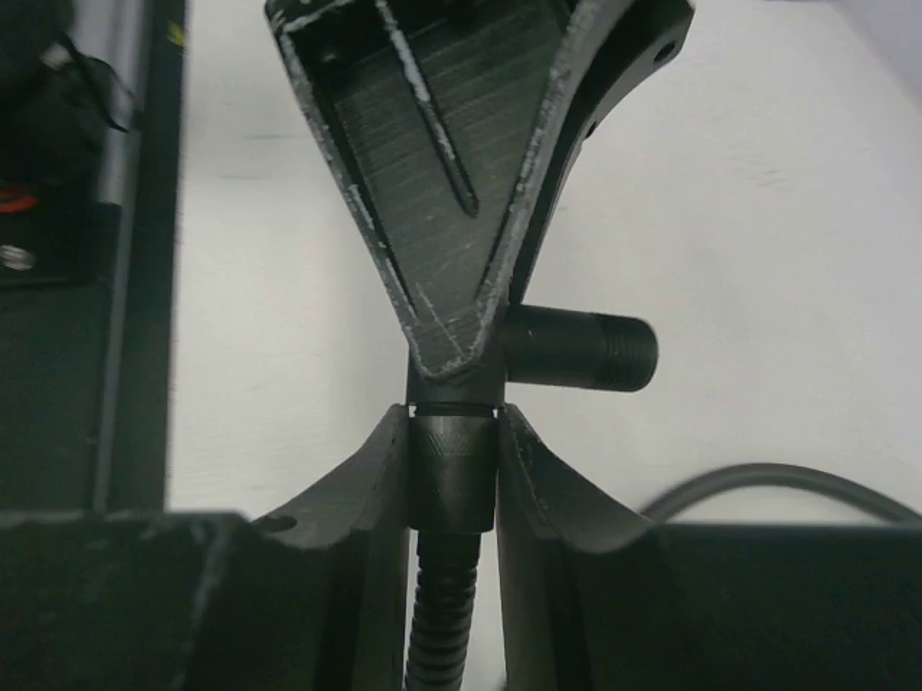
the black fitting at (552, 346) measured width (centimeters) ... 1.9
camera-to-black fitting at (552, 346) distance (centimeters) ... 13.7
